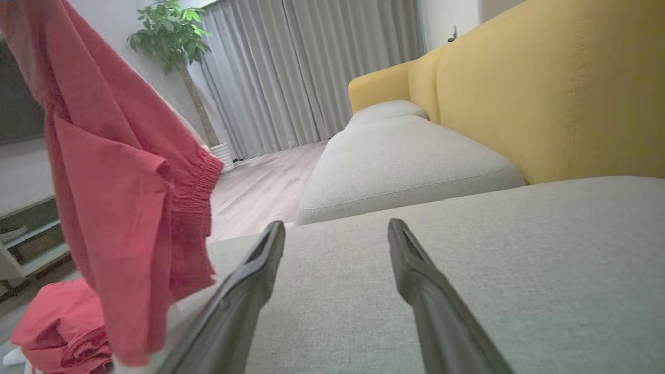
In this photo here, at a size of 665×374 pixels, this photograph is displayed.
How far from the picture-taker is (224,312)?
66 mm

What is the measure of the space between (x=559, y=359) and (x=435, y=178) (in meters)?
0.471

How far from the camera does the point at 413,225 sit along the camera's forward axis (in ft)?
1.169

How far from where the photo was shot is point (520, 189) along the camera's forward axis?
402 mm

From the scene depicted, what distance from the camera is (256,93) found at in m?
3.557

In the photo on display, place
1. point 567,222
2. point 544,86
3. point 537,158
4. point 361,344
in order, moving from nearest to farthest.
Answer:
point 361,344
point 567,222
point 544,86
point 537,158

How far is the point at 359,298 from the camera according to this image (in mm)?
254

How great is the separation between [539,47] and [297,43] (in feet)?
11.126

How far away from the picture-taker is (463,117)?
39.68 inches

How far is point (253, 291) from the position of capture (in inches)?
2.95

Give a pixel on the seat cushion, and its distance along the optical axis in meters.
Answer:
(519, 269), 0.238 meters

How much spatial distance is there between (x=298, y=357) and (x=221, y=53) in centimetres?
415.2

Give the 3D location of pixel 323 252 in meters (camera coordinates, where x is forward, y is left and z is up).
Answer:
(0.350, 0.012, -0.060)

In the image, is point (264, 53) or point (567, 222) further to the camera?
point (264, 53)

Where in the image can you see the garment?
(119, 182)

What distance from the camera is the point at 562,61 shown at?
0.432 metres

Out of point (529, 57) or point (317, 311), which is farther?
point (529, 57)

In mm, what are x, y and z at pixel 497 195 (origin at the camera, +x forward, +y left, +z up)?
(396, -257, 19)

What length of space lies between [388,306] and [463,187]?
44.2 cm
